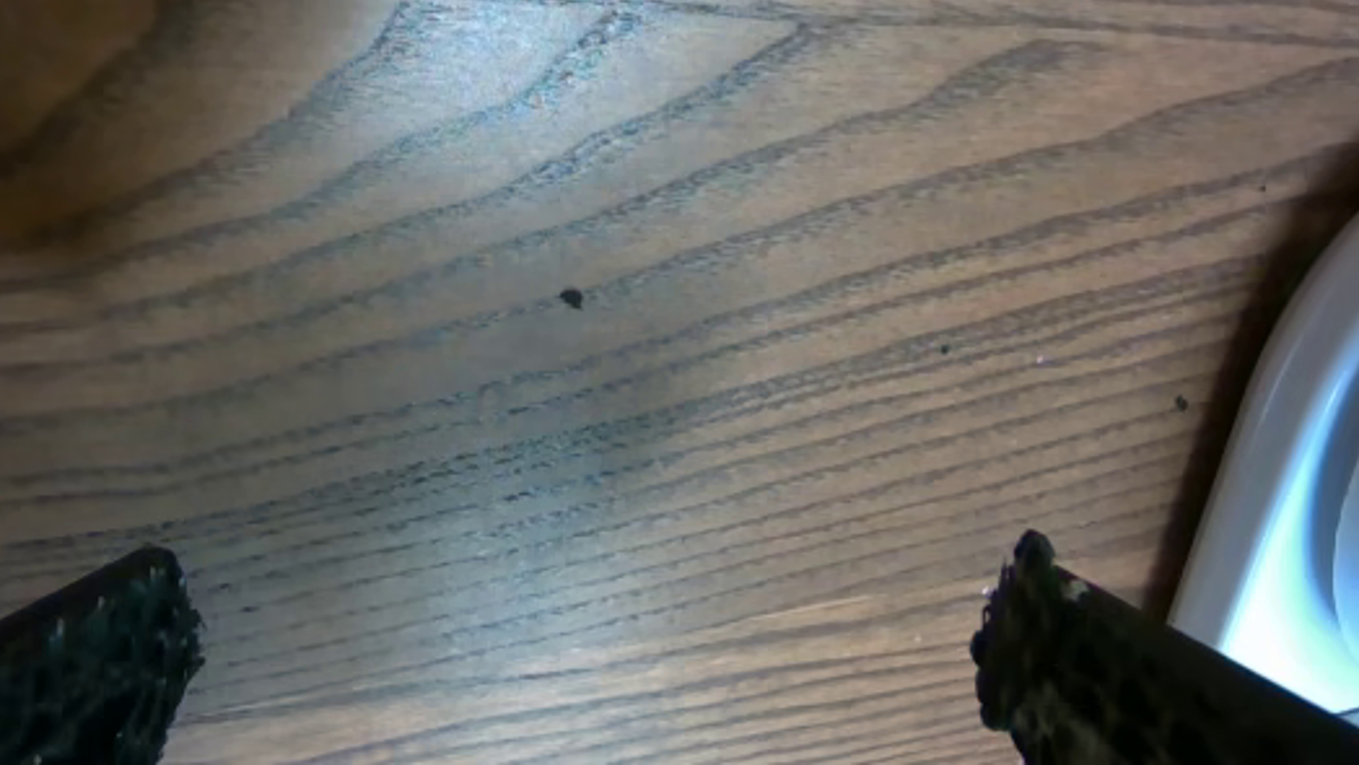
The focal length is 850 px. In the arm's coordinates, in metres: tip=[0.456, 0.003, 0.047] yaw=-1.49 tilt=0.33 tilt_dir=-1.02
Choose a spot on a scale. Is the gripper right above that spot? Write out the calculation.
Scale: pixel (1308, 571)
Going straight down, the gripper lands at: (507, 403)
Error right in the picture ≈ 0.189 m
Error up in the picture ≈ -0.059 m
Picture right, in the arm's axes = (cos(yaw), sin(yaw)) = (cos(-1.49), sin(-1.49)) = (0.081, -0.997)
Picture up, in the arm's axes = (-sin(yaw), cos(yaw)) = (0.997, 0.081)
Move = error right × picture right + error up × picture up = 0.189 × (0.081, -0.997) + (-0.059) × (0.997, 0.081) = (-0.044, -0.193) m
New position = tip + move = (0.456, 0.003) + (-0.044, -0.193) = (0.412, -0.190) m
Length of the move = √((-0.044)² + (-0.193)²) = 0.198 m
Lined up (within 0.02 m)? 0.198 ≥ 0.02, so no
